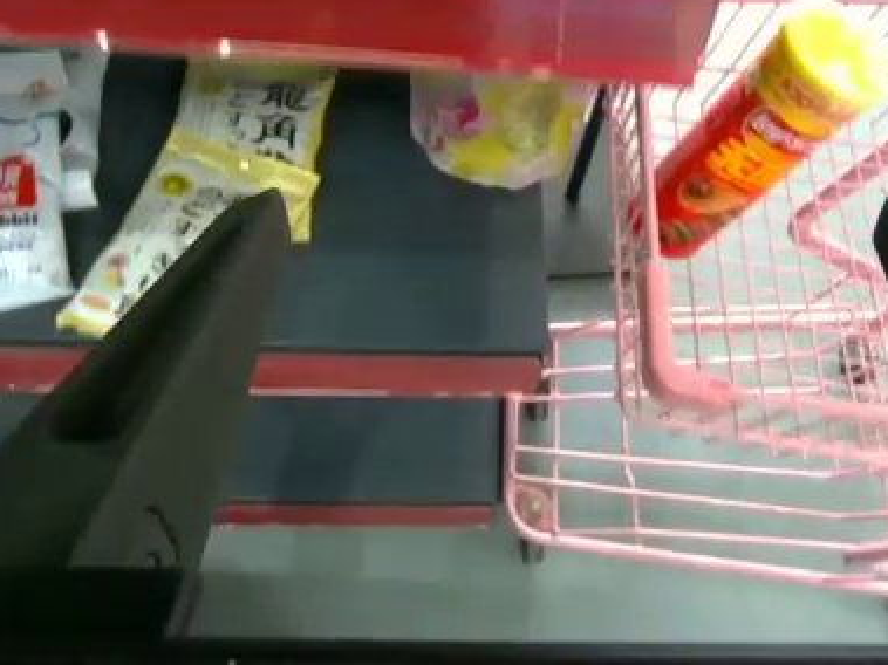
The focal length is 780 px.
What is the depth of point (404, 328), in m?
0.634
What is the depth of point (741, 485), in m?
1.091
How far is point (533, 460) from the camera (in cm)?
101.5
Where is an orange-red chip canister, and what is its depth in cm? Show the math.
Location: (757, 132)
Endpoints: (727, 92), (791, 169)
Size in the image = √((791 − 727)² + (169 − 92)²) = 100 px
Physical size ≈ 6.1 cm
Depth = focal length × physical size / size in the image = 780 × 6.1 / 100 = 47.6 cm
